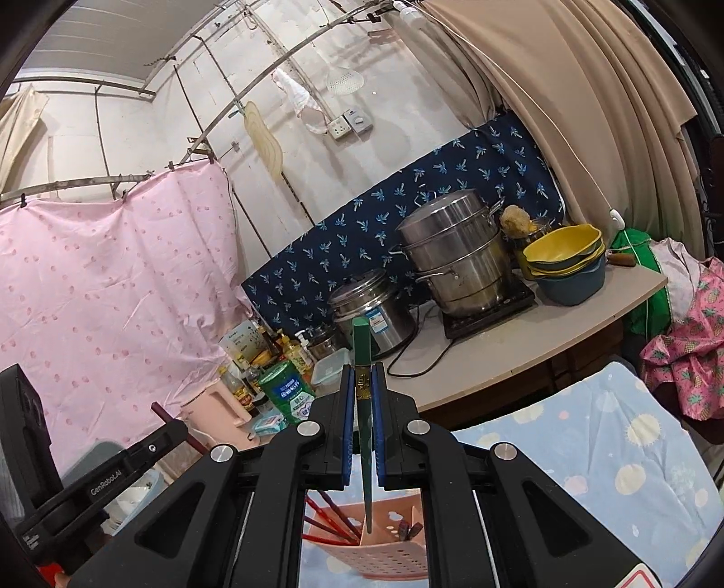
Checking: how far is pixel x=399, y=196 from my camera right now, in centimeters? Leave out the unit.
Answer: 100.7
What's the distance to pixel x=464, y=280 from the camera position, in centimeters? Leave out the unit.
Answer: 70.4
is pixel x=186, y=150 further away than 40 cm from cam
Reply YES or NO.
Answer: YES.
What's the distance from my viewpoint to pixel x=153, y=185, in centimeters? Leave out the unit.
Answer: 89.5
Taking depth into account, what's the distance between pixel x=186, y=150 and pixel x=557, y=275, in centimeters? Leave out the unit.
Answer: 162.7
From the camera, how far is pixel x=313, y=65, in centimeters? Leave out the unit.
Answer: 95.3
Would you say pixel x=557, y=275 or pixel x=314, y=253 is farther from the camera?
Answer: pixel x=314, y=253
